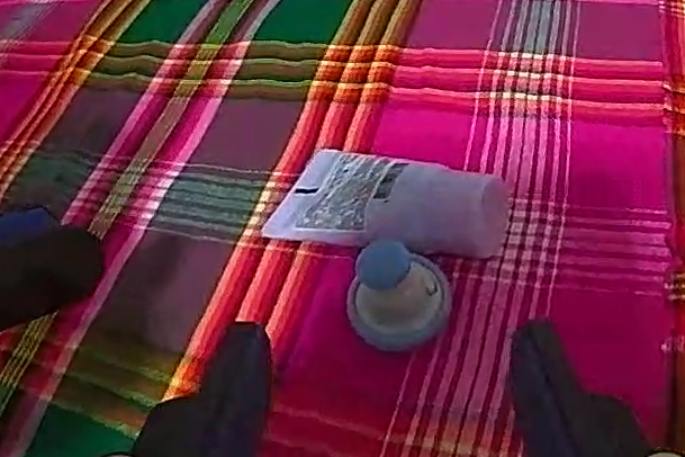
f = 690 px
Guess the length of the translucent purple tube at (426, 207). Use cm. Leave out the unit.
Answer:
3.6
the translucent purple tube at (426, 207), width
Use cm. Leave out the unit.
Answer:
2.3
